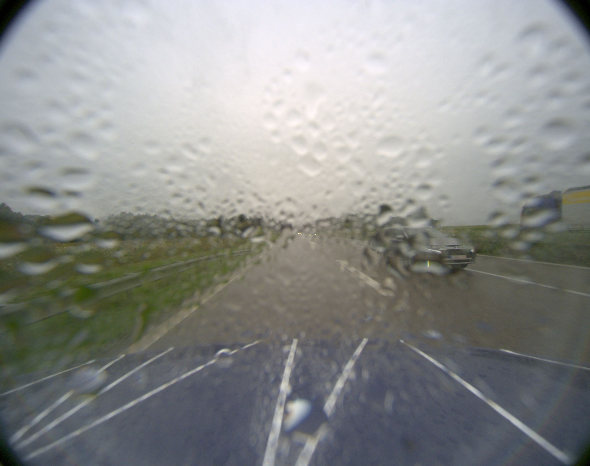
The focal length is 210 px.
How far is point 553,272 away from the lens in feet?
22.9

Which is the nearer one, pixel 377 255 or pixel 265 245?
pixel 377 255

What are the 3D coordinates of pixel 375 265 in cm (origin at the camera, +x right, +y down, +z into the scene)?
(360, 137, 939)

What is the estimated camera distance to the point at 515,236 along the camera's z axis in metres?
10.9

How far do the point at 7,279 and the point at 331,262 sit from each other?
1229 cm

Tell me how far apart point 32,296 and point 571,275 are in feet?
57.9

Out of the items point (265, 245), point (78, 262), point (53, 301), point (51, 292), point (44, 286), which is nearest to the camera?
point (53, 301)

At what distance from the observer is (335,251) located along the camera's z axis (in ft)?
53.7

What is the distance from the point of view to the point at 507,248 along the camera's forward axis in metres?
10.3

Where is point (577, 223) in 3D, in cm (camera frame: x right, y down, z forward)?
(1859, -77, 1369)

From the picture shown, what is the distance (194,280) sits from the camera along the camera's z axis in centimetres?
724

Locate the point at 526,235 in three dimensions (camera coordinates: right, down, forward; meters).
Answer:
(11.95, 0.02, 10.74)

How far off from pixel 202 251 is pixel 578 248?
23.3m

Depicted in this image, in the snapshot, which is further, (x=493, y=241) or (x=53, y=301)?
(x=493, y=241)

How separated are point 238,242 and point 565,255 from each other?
28207mm

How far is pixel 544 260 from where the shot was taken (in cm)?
856

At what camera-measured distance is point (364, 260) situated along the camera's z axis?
10.9m

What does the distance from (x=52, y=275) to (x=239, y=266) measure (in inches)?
292

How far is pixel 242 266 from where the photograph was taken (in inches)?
413

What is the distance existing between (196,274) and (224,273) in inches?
40.6

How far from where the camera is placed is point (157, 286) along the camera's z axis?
5008mm

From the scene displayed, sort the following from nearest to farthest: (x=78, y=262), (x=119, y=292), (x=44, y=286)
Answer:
(x=119, y=292) < (x=44, y=286) < (x=78, y=262)

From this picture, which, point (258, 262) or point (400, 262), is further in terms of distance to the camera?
point (258, 262)
